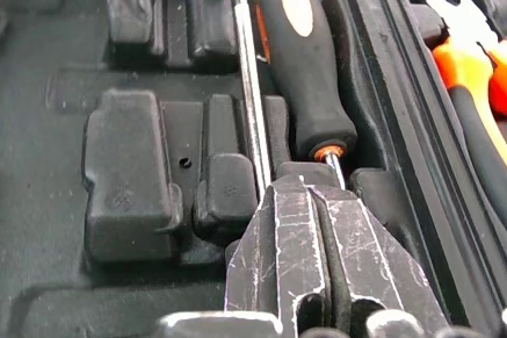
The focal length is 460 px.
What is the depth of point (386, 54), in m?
0.152
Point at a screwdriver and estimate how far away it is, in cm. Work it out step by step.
Position in the image: (291, 16)
Opposite edges: (276, 84), (335, 68)
Span in pixels = sqrt((335 - 276)^2 + (84 - 68)^2) = 61 px
Physical span ≈ 2.0 cm
Depth = focal length * physical span / span in pixels = 460 * 2.0 / 61 = 15.1 cm
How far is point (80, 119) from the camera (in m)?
0.142
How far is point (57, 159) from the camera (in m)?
0.133
